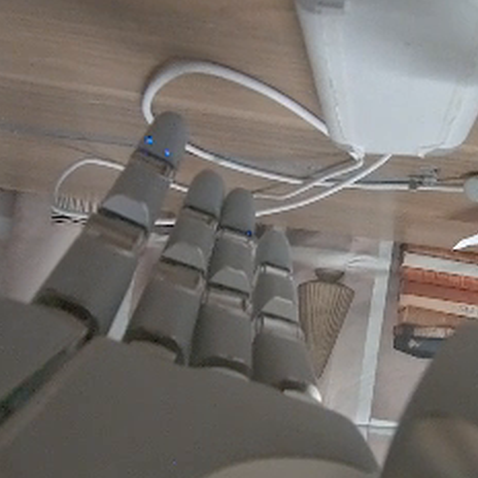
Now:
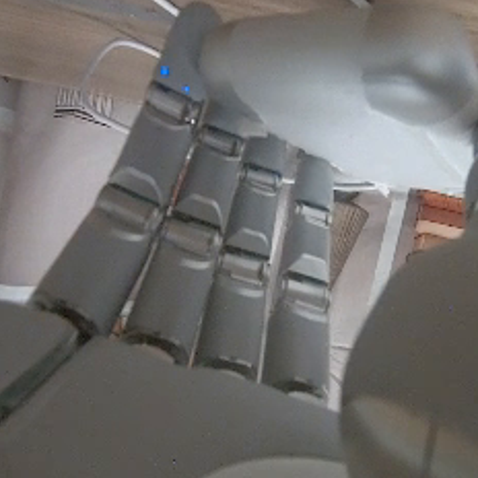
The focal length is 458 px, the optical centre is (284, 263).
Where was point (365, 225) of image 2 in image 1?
[352, 303]
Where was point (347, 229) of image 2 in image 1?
[336, 308]
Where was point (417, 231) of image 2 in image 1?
[401, 305]
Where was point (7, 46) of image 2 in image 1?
[13, 168]
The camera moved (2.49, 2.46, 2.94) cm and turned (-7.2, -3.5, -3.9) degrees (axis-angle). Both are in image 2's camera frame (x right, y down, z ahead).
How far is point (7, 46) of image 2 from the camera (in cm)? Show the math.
In image 1: (13, 168)
Lens distortion: small, but non-square pixels can throw off triangulation
Depth by eye ≈ 42.1 cm
